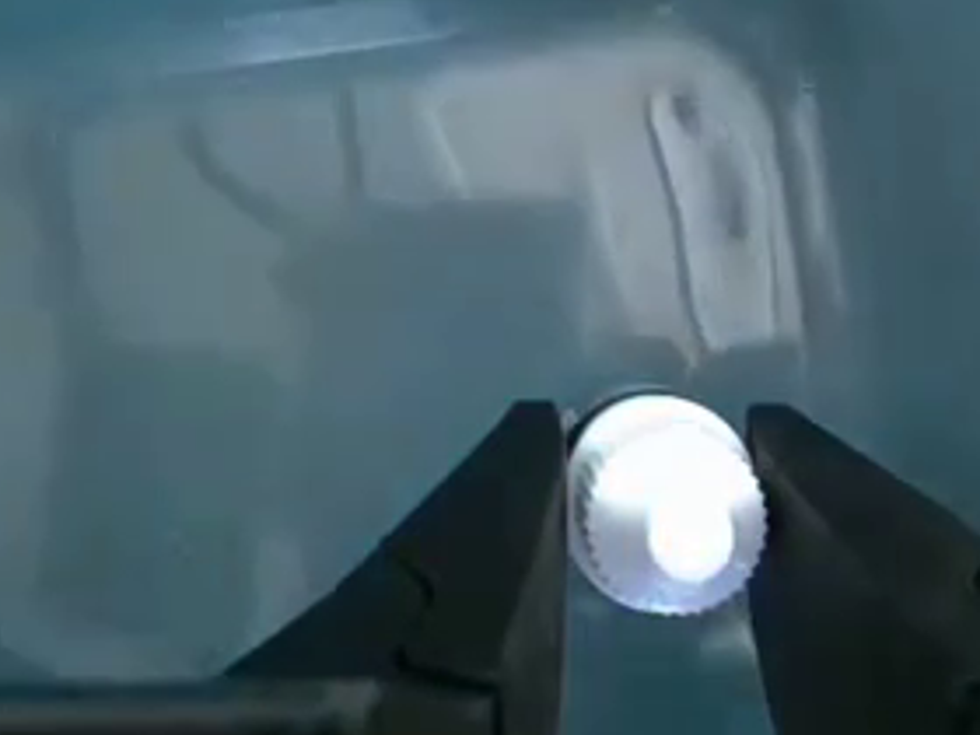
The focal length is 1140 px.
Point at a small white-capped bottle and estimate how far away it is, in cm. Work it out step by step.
Pixel: (659, 509)
Opposite edges: (666, 397), (666, 614)
Apparent size = 614 - 397 = 217 px
Real size ≈ 1.8 cm
Distance from the camera = focal length · real size / apparent size = 1140 · 1.8 / 217 = 9.5 cm
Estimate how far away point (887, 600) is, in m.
0.07
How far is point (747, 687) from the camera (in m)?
0.14
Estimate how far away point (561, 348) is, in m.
0.14
